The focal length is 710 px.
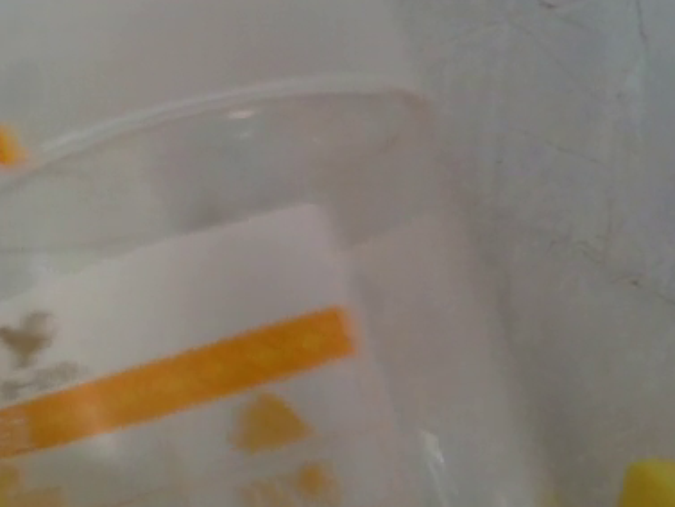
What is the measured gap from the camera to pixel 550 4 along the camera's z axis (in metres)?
0.11

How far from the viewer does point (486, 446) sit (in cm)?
10.6

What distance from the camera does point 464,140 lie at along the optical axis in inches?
4.29

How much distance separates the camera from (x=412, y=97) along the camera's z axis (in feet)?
0.36

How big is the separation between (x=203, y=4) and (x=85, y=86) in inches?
0.88

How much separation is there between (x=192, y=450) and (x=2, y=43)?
0.09 m

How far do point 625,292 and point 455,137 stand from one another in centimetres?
3.5

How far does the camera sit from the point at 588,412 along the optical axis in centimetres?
10.6

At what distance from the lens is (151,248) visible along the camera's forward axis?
55mm

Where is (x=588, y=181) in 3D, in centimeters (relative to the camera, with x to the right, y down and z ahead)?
(3.8, -1.1, 10.7)

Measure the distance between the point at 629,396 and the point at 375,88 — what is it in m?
0.06

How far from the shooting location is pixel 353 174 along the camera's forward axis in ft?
0.34

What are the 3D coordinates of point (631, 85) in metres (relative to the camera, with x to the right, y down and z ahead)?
(0.045, -0.026, 0.107)

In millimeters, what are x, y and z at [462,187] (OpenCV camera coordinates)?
(19, -10, 109)

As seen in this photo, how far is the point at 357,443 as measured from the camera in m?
0.06

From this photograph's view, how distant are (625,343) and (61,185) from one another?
0.08m

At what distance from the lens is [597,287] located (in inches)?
4.18

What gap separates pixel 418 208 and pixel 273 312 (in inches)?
2.17
